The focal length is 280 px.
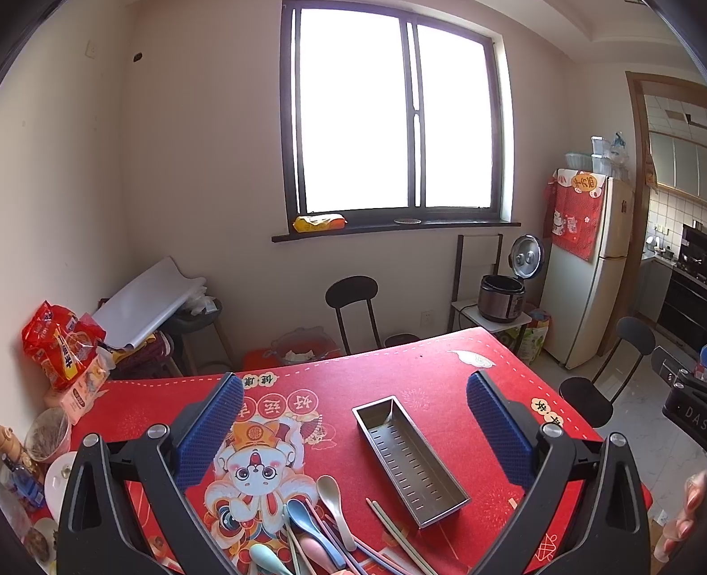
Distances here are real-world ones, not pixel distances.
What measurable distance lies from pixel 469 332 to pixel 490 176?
1.314 metres

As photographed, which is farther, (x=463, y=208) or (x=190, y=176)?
(x=463, y=208)

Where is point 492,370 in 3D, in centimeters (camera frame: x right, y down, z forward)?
(36.7, 21.7, 64.0)

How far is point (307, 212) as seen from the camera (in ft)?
4.498

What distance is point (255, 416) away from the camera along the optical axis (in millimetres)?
540

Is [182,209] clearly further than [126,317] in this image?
Yes

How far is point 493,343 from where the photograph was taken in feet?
2.452

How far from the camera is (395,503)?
1.150 ft

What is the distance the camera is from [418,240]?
1.453 metres

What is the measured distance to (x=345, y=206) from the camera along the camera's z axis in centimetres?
143.1

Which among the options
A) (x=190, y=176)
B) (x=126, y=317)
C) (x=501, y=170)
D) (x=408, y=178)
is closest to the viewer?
(x=126, y=317)

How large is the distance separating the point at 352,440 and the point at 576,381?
3.549 ft

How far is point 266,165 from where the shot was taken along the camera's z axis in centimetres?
113.9

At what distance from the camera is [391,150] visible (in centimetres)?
137.0

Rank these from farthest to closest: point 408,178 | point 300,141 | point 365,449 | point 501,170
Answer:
point 501,170
point 408,178
point 300,141
point 365,449

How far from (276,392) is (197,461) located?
59.3cm

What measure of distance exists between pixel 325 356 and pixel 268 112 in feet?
3.980

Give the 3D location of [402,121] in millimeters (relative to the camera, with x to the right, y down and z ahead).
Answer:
(273, -920, 1316)

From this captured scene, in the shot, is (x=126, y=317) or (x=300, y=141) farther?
(x=300, y=141)

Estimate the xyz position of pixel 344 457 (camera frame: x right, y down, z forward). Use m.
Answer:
(-0.017, 0.320, 0.447)

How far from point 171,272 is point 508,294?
170.8 centimetres

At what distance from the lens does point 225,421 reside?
0.093 meters

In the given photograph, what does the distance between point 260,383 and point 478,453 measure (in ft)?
1.752
